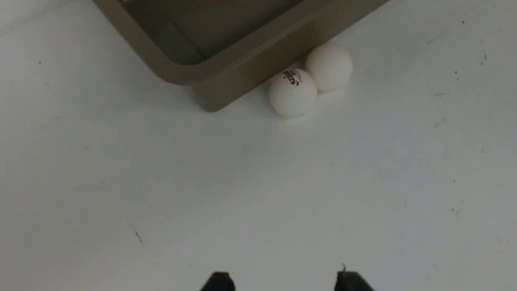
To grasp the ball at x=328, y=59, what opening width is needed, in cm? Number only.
3.6
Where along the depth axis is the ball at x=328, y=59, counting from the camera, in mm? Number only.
390
